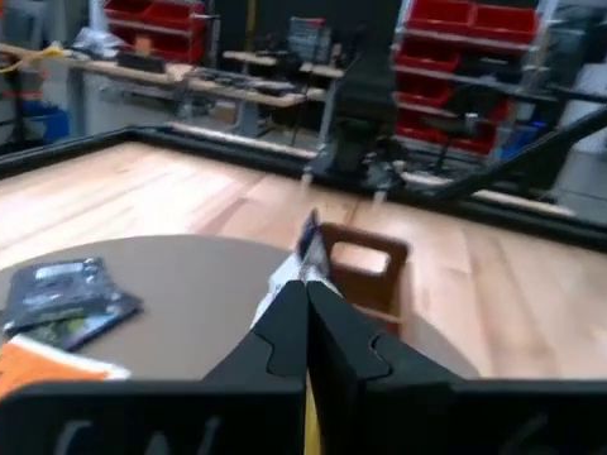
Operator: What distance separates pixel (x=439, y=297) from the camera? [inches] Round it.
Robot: 15in
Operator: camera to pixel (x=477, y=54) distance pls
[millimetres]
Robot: 3789mm
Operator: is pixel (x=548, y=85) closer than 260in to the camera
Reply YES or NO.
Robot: YES
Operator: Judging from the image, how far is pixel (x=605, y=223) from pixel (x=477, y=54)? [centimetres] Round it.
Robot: 371cm
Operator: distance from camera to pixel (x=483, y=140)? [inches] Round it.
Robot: 150in
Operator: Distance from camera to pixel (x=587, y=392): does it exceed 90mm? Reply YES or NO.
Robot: NO
